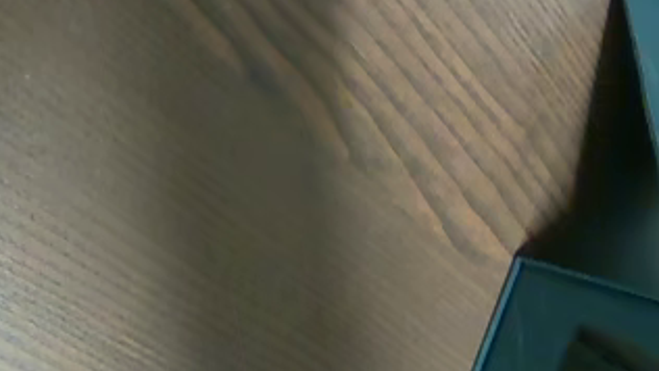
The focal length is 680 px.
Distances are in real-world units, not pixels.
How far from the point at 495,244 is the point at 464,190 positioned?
0.038m

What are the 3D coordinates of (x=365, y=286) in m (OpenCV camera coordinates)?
(0.014, 0.043, 0.300)

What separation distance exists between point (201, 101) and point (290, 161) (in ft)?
0.152

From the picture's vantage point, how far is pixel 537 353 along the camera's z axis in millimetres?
328

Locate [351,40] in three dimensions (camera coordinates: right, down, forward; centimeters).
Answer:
(0.8, -5.8, 27.2)

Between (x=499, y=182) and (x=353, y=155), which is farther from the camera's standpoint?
(x=499, y=182)

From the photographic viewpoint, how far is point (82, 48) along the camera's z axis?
0.205 m

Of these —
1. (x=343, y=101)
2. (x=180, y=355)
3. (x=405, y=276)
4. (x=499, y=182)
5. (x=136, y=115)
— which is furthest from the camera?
(x=499, y=182)

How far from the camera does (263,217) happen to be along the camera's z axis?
260 mm

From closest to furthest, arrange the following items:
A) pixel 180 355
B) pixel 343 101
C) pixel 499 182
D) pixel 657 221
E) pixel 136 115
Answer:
pixel 136 115 → pixel 180 355 → pixel 343 101 → pixel 499 182 → pixel 657 221

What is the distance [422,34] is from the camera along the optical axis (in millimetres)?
296

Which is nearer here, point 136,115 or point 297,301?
point 136,115

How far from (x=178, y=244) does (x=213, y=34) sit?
76 mm

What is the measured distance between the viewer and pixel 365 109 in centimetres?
28.3

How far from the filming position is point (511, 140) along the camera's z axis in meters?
0.345

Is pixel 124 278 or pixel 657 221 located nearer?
pixel 124 278

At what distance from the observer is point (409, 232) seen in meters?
0.311

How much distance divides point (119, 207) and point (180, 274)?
3.5 centimetres

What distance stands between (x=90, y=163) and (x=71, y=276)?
3.7 cm

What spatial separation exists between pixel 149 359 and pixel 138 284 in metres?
0.028

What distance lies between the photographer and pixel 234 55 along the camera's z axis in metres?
0.239

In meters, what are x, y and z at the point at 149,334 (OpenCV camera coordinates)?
(-0.064, 0.052, 0.238)

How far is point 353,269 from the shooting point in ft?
0.964
